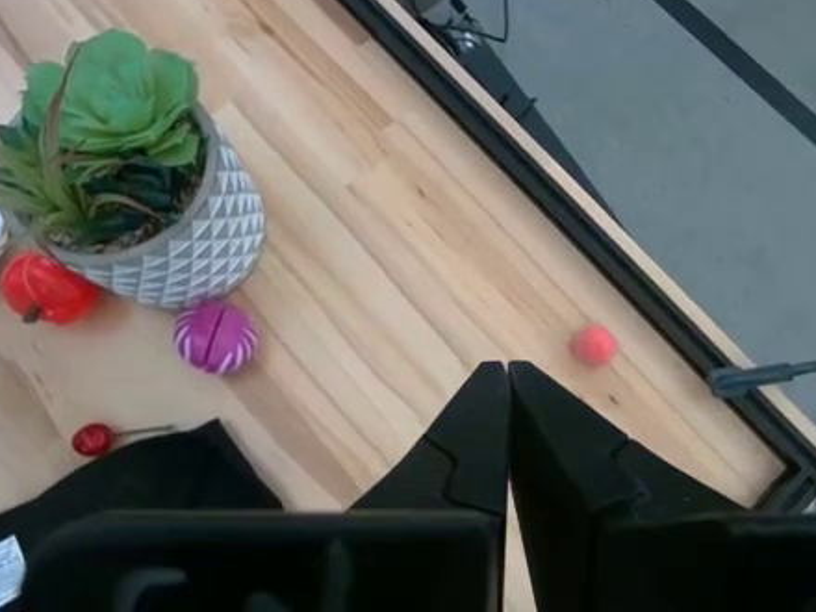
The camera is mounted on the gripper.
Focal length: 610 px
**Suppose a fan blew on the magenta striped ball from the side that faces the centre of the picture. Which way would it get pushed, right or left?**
left

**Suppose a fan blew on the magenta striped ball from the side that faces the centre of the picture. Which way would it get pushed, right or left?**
left

